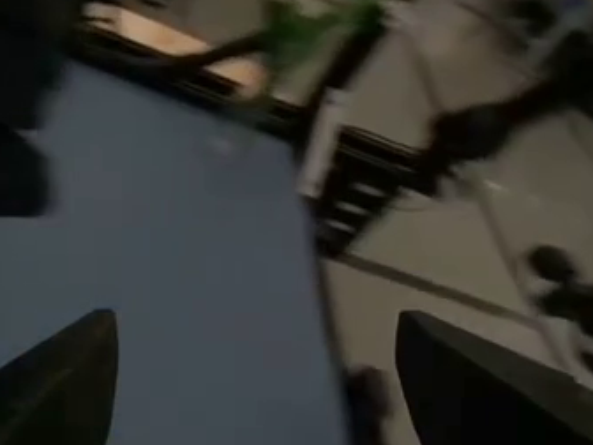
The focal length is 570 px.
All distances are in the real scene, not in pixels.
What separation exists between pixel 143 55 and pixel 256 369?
479 millimetres

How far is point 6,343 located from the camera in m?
0.432

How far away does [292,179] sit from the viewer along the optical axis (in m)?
0.813

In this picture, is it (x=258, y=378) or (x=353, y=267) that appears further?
(x=353, y=267)

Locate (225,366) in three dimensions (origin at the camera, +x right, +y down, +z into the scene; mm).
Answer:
(-69, 137, 538)

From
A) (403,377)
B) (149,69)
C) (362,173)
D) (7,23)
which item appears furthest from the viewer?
(362,173)

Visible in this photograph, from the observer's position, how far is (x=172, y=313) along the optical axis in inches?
21.47

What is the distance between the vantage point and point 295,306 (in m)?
0.646

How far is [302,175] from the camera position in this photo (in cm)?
82.8

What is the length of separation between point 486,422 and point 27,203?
29.6 centimetres

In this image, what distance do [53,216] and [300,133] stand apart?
16.38 inches

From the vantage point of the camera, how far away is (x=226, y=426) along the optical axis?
0.497 m

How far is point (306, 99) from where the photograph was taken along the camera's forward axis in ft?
2.803

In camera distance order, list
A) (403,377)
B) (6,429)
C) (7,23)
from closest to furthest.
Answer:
(6,429), (403,377), (7,23)

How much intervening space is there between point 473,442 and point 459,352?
1.3cm

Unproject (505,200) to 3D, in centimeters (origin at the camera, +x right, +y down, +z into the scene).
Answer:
(116.5, -12.2, 345.0)

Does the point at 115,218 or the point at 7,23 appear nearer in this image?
the point at 7,23

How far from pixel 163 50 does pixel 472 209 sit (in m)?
2.582

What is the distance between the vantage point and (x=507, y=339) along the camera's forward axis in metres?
2.486

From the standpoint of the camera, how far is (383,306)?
219.7cm

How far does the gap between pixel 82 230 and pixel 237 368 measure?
0.676 feet

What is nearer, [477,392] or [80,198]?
[477,392]

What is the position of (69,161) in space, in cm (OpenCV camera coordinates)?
(-25.0, -6.8, 60.4)
